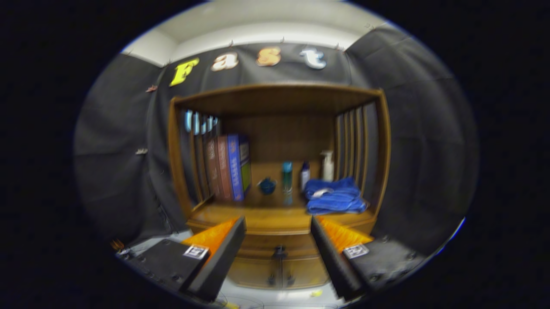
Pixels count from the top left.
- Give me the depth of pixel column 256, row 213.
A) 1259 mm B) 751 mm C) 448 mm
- C
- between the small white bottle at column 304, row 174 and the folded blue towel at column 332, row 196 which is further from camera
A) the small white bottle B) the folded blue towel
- A
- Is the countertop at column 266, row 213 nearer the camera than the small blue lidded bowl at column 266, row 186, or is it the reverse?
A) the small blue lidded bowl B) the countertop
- B
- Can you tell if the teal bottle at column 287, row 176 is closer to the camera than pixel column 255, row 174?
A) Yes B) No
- A
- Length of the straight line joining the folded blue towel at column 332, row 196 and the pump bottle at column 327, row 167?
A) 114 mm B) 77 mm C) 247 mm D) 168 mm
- C
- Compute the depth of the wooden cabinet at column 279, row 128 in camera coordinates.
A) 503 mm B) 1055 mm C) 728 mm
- C
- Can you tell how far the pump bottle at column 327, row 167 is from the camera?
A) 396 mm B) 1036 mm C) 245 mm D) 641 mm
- D
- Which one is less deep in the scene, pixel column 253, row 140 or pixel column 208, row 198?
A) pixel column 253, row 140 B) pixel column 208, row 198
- B
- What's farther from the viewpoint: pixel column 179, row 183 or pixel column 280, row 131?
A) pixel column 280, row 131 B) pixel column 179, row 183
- A
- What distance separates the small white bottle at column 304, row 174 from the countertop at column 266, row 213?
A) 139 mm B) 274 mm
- B
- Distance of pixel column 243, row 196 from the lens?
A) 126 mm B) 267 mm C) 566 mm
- C
